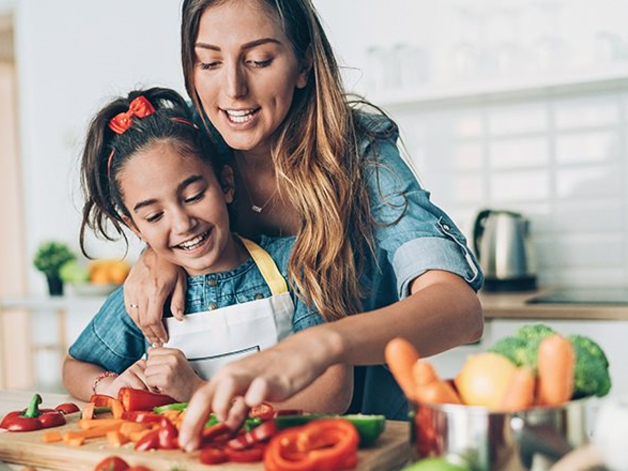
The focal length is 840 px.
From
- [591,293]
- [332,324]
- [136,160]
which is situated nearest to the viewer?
[332,324]

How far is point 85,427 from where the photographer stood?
1.14 metres

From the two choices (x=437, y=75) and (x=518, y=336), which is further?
(x=437, y=75)

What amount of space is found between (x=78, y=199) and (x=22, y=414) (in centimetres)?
324

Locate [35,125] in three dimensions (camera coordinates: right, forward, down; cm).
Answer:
(-146, 440, -58)

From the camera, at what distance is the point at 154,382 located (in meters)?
1.32

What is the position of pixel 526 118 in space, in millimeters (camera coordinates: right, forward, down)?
(825, 3280, -455)

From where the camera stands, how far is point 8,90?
5764mm

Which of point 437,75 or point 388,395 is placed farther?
point 437,75

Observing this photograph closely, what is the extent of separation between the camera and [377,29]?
350 centimetres

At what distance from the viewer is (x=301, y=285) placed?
59.9 inches

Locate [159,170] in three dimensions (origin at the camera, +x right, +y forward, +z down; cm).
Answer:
(-28, 153, -12)

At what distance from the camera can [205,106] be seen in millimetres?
1550

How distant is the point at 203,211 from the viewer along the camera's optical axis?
152 centimetres

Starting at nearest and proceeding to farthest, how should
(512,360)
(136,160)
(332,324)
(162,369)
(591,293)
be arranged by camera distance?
(512,360) < (332,324) < (162,369) < (136,160) < (591,293)

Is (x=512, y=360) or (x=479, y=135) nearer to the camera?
(x=512, y=360)

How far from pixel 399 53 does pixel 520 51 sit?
1.49 feet

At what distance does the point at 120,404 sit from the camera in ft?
4.05

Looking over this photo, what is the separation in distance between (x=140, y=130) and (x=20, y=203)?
11.9 ft

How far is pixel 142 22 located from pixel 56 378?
1.89m

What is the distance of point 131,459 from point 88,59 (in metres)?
3.54

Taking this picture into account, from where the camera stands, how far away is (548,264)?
3248 millimetres

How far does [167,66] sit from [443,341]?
3029mm
